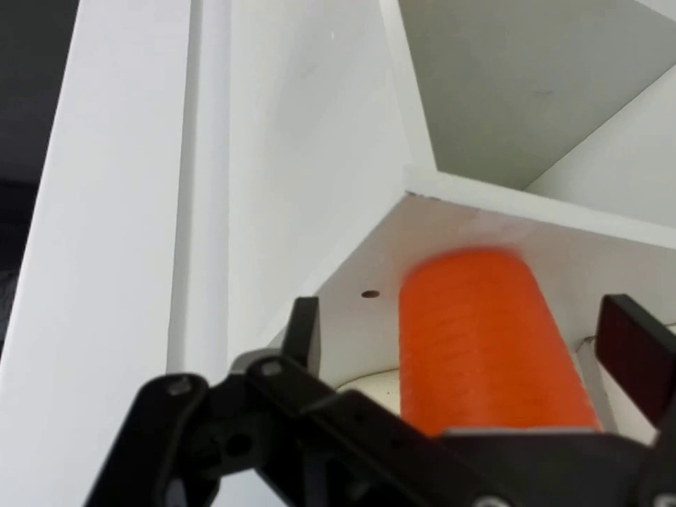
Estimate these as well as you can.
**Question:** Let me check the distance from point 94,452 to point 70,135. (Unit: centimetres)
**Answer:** 30.4

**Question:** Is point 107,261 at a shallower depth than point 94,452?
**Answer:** No.

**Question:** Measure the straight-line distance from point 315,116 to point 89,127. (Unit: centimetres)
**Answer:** 32.2

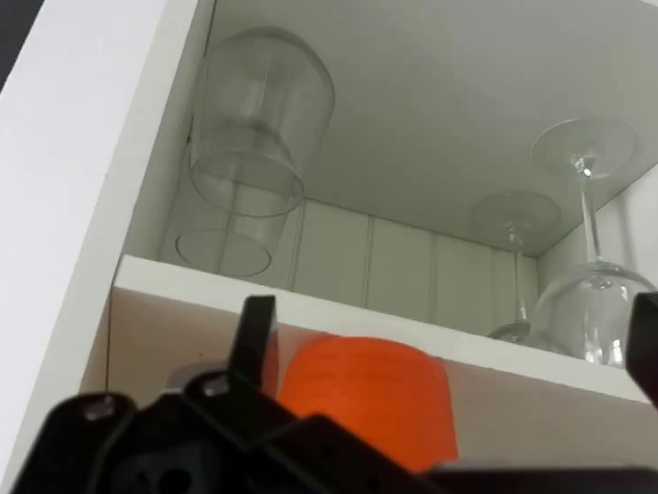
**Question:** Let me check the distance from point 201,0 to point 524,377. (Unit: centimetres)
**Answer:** 21.5

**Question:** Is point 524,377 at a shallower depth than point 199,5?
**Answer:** Yes.

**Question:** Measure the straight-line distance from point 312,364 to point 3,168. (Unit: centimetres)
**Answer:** 45.1

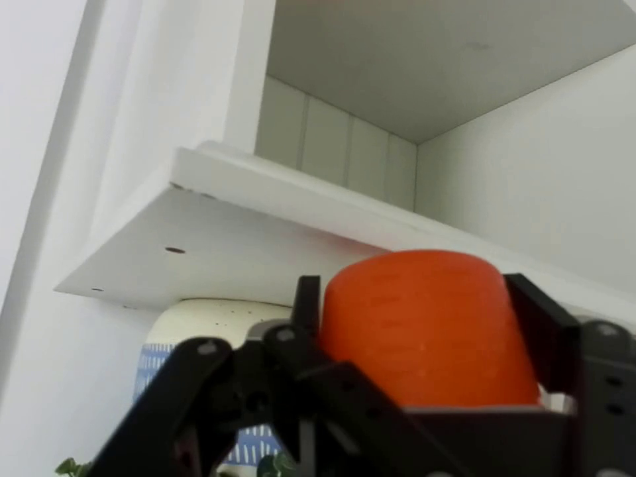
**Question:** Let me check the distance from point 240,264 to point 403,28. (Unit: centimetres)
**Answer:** 31.7

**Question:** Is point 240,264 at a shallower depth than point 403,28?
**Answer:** Yes.

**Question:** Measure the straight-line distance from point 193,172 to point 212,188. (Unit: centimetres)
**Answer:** 0.7

